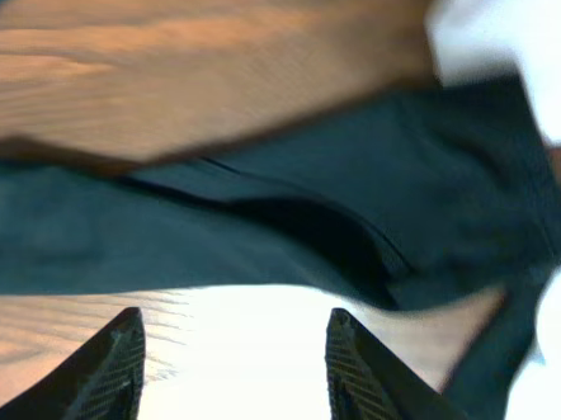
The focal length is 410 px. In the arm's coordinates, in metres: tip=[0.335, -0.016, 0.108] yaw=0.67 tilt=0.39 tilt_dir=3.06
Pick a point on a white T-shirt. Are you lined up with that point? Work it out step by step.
White T-shirt: at (546, 19)
Spot straight below the gripper: (307, 221)
Error right in the picture ~ 0.090 m
Error up in the picture ~ 0.089 m
Picture right, in the arm's axes = (cos(yaw), sin(yaw)) = (cos(0.67), sin(0.67)) = (0.784, 0.621)
Picture up, in the arm's axes = (-sin(yaw), cos(yaw)) = (-0.621, 0.784)
Move = error right * picture right + error up * picture up = 0.090 * (0.784, 0.621) + 0.089 * (-0.621, 0.784) = (0.015, 0.126) m
New position = tip + move = (0.335, -0.016) + (0.015, 0.126) = (0.350, 0.110) m
Distance to move = sqrt(0.015**2 + 0.126**2) = 0.127 m
Lined up (within 0.02 m)? 0.127 >= 0.02, so no
